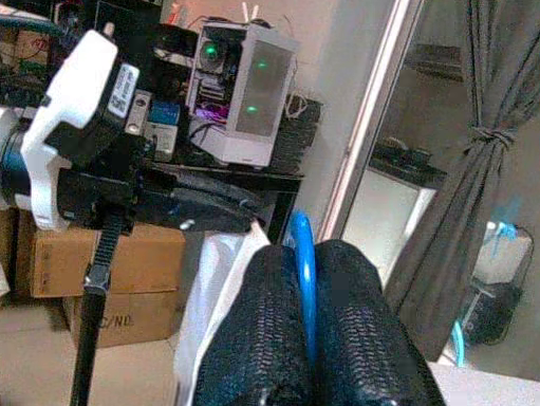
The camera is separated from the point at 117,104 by 192 millimeters.
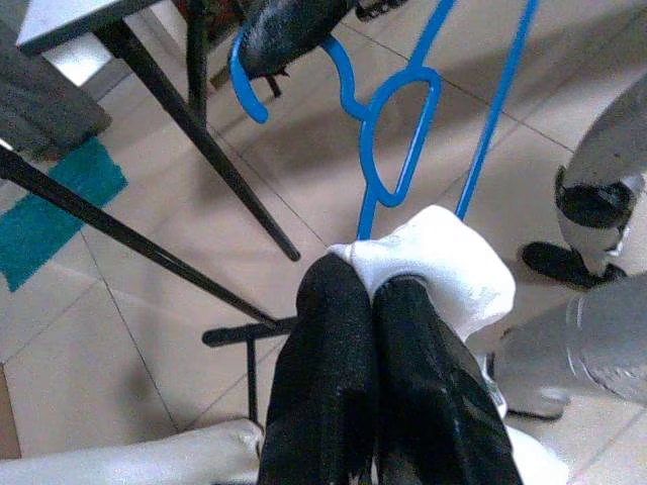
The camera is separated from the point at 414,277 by 88 millimeters.
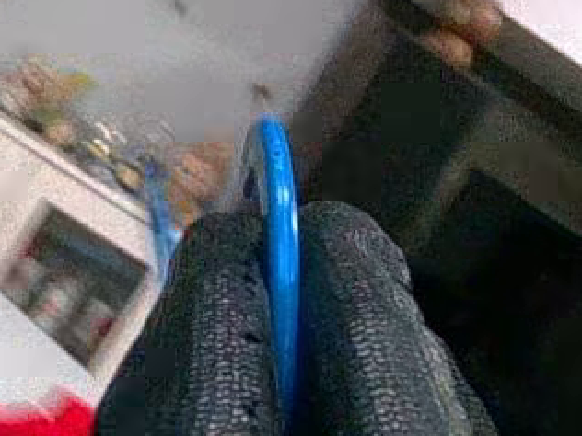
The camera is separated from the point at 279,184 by 85 millimeters.
